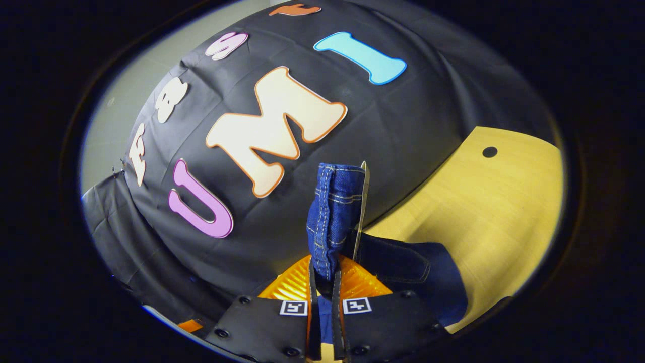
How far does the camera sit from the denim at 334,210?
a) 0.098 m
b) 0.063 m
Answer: a
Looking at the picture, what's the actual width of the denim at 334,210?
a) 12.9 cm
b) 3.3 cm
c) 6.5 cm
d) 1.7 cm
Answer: b
